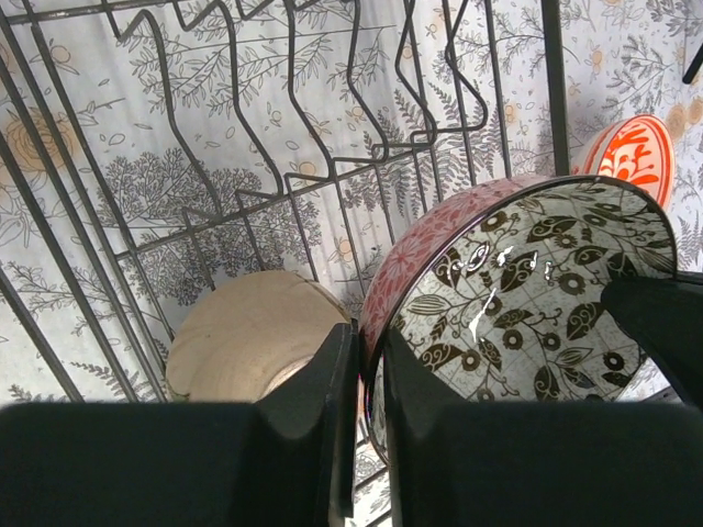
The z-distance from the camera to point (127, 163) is 25.8 cm.
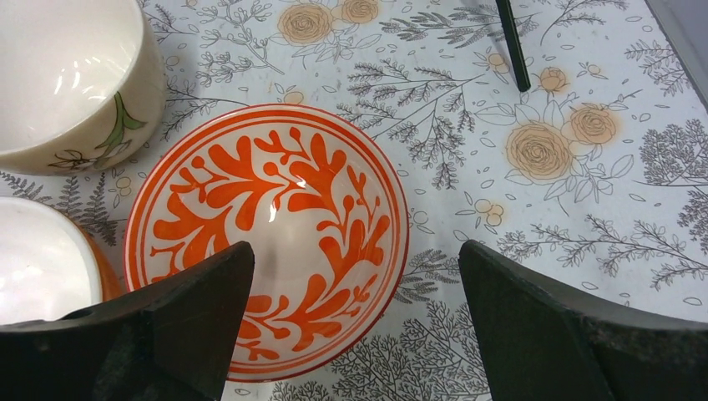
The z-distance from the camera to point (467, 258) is 13.9 cm.
